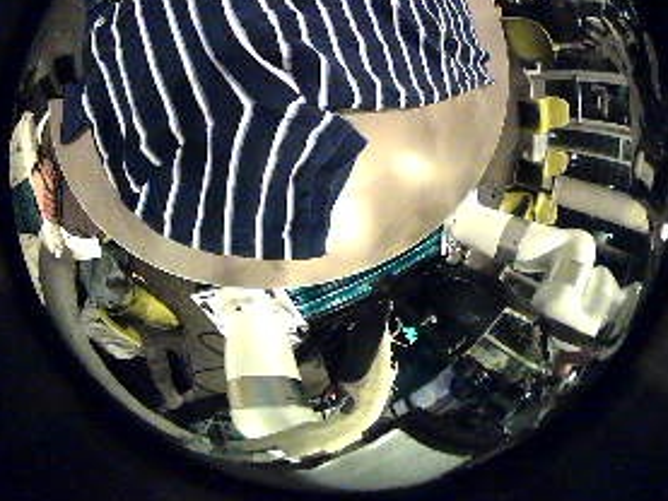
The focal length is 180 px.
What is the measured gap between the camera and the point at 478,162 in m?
0.229

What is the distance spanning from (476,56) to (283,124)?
30.1 cm

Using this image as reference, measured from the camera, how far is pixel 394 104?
0.129 meters

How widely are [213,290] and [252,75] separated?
0.266 m

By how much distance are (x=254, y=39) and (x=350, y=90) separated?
8.8cm

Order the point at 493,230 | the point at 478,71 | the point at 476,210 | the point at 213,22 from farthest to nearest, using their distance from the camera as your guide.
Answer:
1. the point at 476,210
2. the point at 493,230
3. the point at 478,71
4. the point at 213,22

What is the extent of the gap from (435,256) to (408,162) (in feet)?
0.950

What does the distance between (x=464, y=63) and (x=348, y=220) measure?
277mm

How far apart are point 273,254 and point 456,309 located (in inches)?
14.27

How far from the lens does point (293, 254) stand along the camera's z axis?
169mm

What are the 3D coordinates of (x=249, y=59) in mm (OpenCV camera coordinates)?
(-61, -116, 67)

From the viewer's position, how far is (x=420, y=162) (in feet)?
0.608

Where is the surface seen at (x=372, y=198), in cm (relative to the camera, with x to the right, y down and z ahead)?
(4.1, -5.3, 18.7)

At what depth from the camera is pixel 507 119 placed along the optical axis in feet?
4.041

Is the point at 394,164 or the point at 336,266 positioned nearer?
the point at 394,164

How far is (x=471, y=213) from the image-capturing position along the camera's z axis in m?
0.318

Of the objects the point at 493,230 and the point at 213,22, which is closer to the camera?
the point at 213,22

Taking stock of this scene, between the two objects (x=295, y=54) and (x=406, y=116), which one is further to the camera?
(x=406, y=116)

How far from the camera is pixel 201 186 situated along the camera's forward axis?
0.387 ft

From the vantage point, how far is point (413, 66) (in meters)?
0.113

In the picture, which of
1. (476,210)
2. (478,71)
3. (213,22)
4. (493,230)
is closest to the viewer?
(213,22)

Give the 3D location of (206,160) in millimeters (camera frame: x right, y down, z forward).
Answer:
(-97, -56, 108)

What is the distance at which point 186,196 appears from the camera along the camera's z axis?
0.389ft
